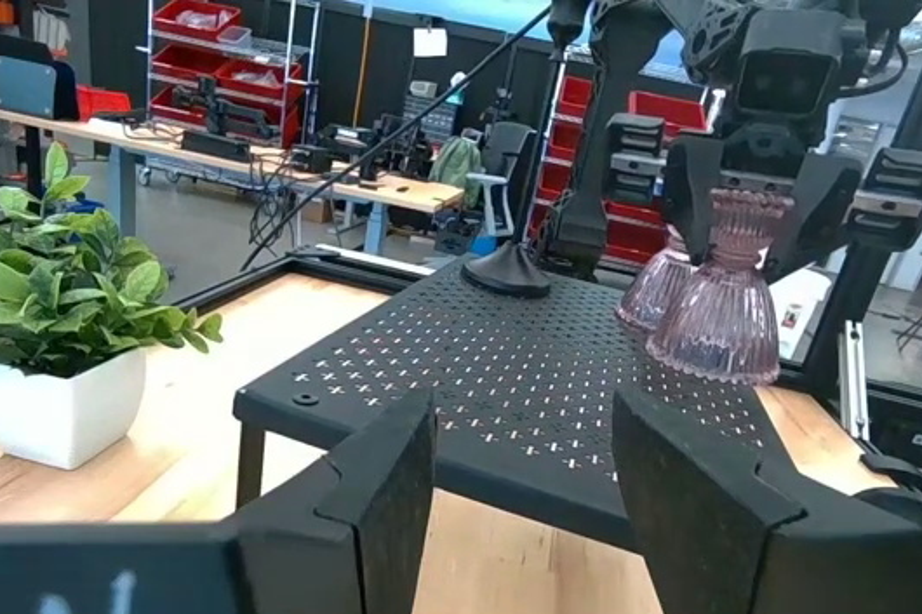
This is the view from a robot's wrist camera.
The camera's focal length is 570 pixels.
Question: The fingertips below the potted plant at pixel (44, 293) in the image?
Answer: yes

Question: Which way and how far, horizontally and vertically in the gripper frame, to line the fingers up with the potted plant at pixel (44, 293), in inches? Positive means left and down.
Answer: (9.2, 1.2)

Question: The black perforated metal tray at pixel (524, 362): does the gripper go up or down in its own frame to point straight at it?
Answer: down

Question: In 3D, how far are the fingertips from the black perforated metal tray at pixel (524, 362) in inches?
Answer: 7.1

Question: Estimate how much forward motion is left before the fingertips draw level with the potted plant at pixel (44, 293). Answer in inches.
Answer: 7.0

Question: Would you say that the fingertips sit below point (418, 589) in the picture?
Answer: no

